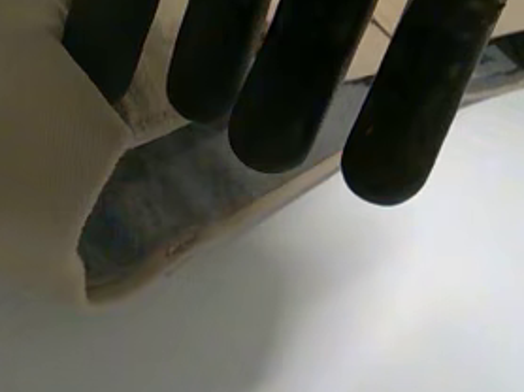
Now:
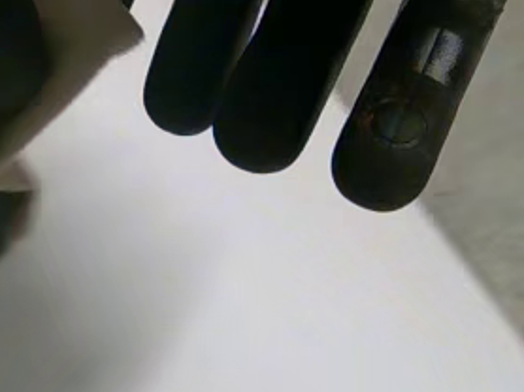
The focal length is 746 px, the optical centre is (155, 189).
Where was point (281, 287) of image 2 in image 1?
out of view
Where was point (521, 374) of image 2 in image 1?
out of view
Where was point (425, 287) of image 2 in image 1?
out of view
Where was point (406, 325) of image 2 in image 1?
out of view
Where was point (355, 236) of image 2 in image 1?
out of view
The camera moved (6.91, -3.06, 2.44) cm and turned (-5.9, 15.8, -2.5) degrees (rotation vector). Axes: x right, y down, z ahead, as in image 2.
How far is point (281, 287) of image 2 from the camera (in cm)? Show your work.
Match in image 1: out of view, so can't triangulate
Depth ~ 41.7 cm
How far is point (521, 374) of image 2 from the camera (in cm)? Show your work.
Match in image 1: out of view, so can't triangulate
Depth ~ 53.2 cm
